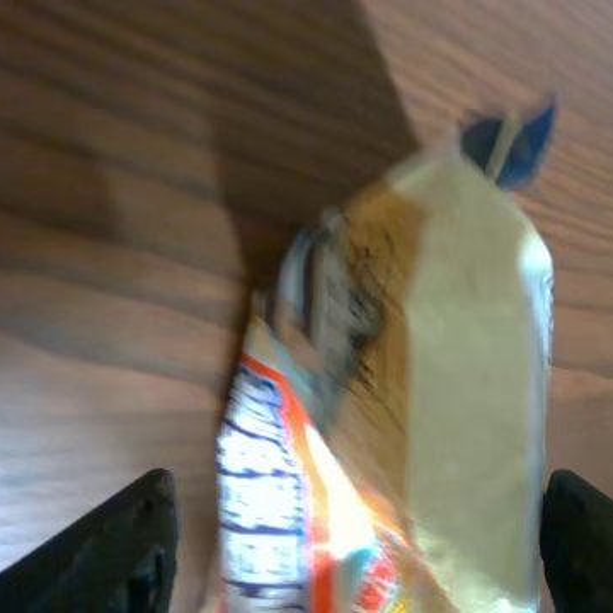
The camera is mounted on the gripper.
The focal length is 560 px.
need to line up on the creased packet, how much each way
Use centimetres. -> Approximately 0.5 cm right and 1.5 cm up.
